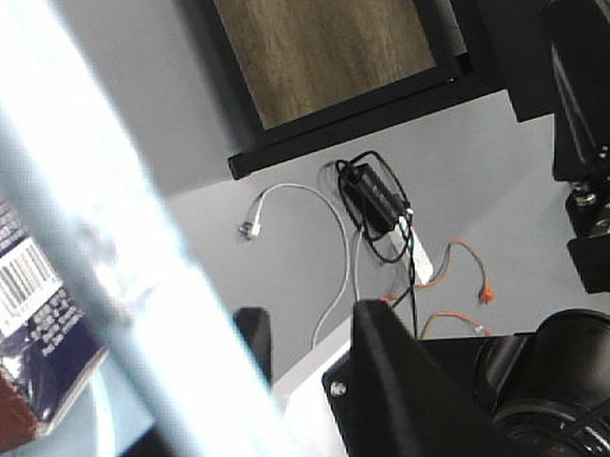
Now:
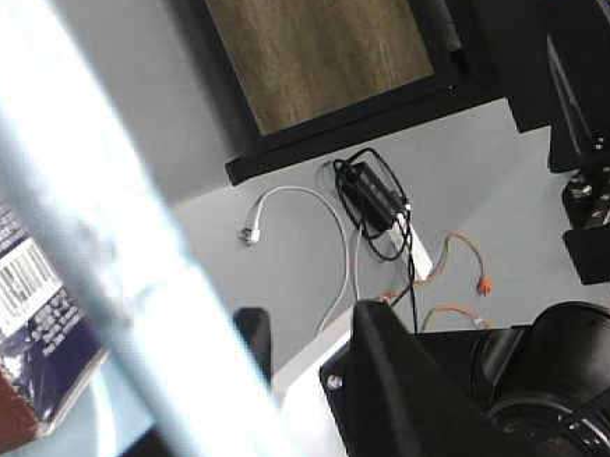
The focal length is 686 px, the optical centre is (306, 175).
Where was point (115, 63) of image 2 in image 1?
[120, 52]
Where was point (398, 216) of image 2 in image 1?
[400, 219]
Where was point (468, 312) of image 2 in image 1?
[469, 320]
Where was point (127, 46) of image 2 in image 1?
[133, 37]
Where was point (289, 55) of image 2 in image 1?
[293, 48]
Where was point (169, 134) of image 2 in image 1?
[172, 125]
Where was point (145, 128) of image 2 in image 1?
[149, 118]
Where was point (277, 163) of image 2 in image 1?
[278, 157]
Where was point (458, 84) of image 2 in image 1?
[459, 76]
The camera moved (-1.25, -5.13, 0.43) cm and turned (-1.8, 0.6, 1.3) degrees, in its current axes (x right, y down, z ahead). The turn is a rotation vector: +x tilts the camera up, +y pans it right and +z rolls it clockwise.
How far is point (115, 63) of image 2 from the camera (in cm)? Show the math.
In image 1: (120, 52)
Lens distortion: small
With the camera's turn undone = (120, 52) rotated by (1.8, -0.6, -1.3) degrees = (108, 34)
Parallax in y = 34 - 63 = -29 px
Pixels from centre = 34 - 175 = -141 px
Depth = (focal length × move down - pixels from centre × move ahead) / parallax = (686 × (-5.13) - (-141) × 0.43) / (-29) = (-3519.18 - (-60.63)) / (-29) = -3458.55 / (-29) = 119.3 cm
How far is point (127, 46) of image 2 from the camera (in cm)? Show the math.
In image 1: (133, 37)
Lens distortion: small
With the camera's turn undone = (133, 37) rotated by (1.8, -0.6, -1.3) degrees = (121, 18)
Parallax in y = 18 - 46 = -28 px
Pixels from centre = 18 - 175 = -157 px
Depth = (focal length × move down - pixels from centre × move ahead) / parallax = (686 × (-5.13) - (-157) × 0.43) / (-28) = (-3519.18 - (-67.51)) / (-28) = -3451.67 / (-28) = 123.3 cm
